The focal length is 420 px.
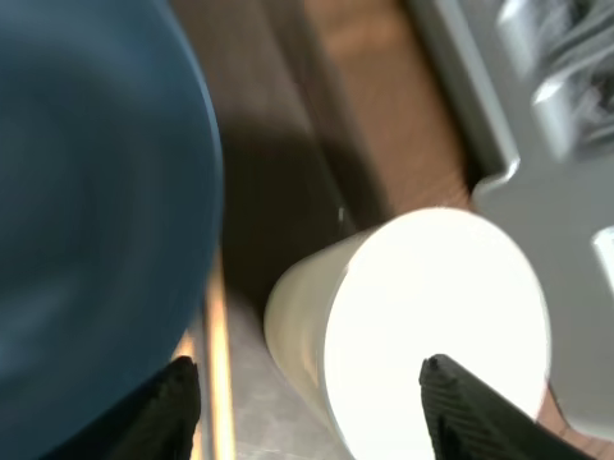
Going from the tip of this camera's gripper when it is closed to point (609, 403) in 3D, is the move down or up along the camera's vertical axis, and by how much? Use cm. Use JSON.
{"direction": "down", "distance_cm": 5.6}

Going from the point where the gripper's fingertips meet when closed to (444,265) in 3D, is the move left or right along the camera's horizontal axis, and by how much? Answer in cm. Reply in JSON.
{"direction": "right", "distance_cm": 3.8}

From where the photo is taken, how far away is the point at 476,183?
0.783 ft

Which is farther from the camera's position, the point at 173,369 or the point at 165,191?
the point at 165,191

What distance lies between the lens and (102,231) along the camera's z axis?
0.515 feet

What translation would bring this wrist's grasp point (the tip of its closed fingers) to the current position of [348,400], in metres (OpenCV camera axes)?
(0.011, 0.008, 0.006)

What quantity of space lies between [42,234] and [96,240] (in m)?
0.02

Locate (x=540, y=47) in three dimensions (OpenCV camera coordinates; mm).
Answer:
(99, -78, 176)

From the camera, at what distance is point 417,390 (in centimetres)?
10.9

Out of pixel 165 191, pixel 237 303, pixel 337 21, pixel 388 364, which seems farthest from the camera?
pixel 337 21

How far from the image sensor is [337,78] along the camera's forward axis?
21.2cm

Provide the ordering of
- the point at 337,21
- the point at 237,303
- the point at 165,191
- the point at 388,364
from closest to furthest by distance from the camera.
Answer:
the point at 388,364, the point at 165,191, the point at 237,303, the point at 337,21

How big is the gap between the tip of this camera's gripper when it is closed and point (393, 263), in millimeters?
36

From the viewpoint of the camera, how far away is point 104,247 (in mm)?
156

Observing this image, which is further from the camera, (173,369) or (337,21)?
(337,21)

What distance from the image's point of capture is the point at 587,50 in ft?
0.53

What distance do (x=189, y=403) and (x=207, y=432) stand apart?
0.08m

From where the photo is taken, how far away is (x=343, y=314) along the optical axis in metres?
0.10

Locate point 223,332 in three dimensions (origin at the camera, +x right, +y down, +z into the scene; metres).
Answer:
(-0.035, 0.043, 0.172)

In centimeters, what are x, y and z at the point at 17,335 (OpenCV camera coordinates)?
(-10.3, 3.7, 14.6)

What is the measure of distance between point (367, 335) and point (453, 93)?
17.2 cm

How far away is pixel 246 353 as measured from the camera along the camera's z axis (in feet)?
0.58

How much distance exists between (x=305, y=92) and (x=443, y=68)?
0.08 m

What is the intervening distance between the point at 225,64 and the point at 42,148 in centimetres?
8.3

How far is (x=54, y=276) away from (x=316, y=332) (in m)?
0.11

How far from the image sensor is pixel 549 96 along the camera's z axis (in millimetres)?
180

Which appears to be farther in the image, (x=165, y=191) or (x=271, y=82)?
(x=271, y=82)
